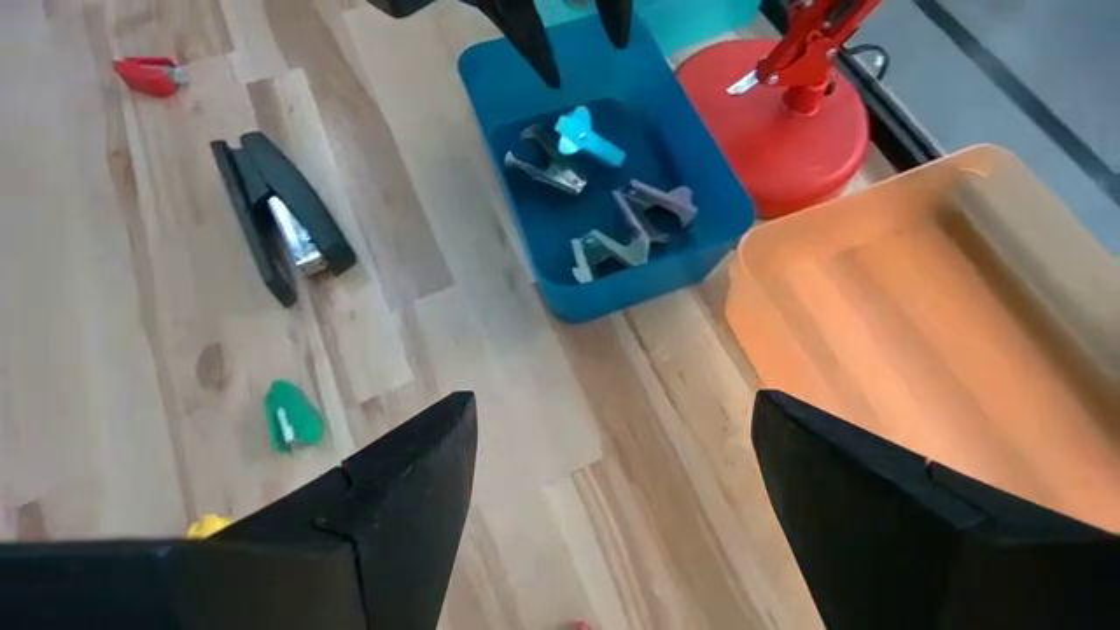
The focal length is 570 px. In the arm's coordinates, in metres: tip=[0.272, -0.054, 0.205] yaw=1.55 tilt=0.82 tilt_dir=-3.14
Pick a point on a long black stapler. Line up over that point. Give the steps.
Long black stapler: pixel (282, 212)
Spot straight below the gripper: (603, 529)
Error right in the image ≈ -0.200 m
Error up in the image ≈ 0.186 m
Image right, in the arm's axes = (cos(yaw), sin(yaw)) = (cos(1.55), sin(1.55)) = (0.021, 1.000)
Image up, in the arm's axes = (-sin(yaw), cos(yaw)) = (-1.000, 0.021)
Move = error right · image right + error up · image up = -0.200 · (0.021, 1.000) + 0.186 · (-1.000, 0.021) = (-0.190, -0.196) m
Target = tip + move = (0.272, -0.054) + (-0.190, -0.196) = (0.082, -0.250) m
Distance to move = √((-0.190)² + (-0.196)²) = 0.273 m
Lined up before moving (within 0.02 m)? 0.273 ≥ 0.02, so no
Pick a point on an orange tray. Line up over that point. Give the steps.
Orange tray: pixel (923, 298)
Spot straight below the gripper: (603, 529)
Error right in the image ≈ 0.207 m
Error up in the image ≈ 0.137 m
Image right, in the arm's axes = (cos(yaw), sin(yaw)) = (cos(1.55), sin(1.55)) = (0.021, 1.000)
Image up, in the arm's axes = (-sin(yaw), cos(yaw)) = (-1.000, 0.021)
Move = error right · image right + error up · image up = 0.207 · (0.021, 1.000) + 0.137 · (-1.000, 0.021) = (-0.133, 0.210) m
Target = tip + move = (0.272, -0.054) + (-0.133, 0.210) = (0.139, 0.156) m
Distance to move = √((-0.133)² + 0.210²) = 0.249 m
Lined up before moving (within 0.02 m)? 0.249 ≥ 0.02, so no
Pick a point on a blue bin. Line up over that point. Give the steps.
Blue bin: pixel (620, 81)
Spot straight below the gripper: (603, 529)
Error right in the image ≈ 0.020 m
Error up in the image ≈ 0.307 m
Image right, in the arm's axes = (cos(yaw), sin(yaw)) = (cos(1.55), sin(1.55)) = (0.021, 1.000)
Image up, in the arm's axes = (-sin(yaw), cos(yaw)) = (-1.000, 0.021)
Move = error right · image right + error up · image up = 0.020 · (0.021, 1.000) + 0.307 · (-1.000, 0.021) = (-0.307, 0.026) m
Target = tip + move = (0.272, -0.054) + (-0.307, 0.026) = (-0.035, -0.028) m
Distance to move = √((-0.307)² + 0.026²) = 0.308 m
Lined up before moving (within 0.02 m)? 0.308 ≥ 0.02, so no
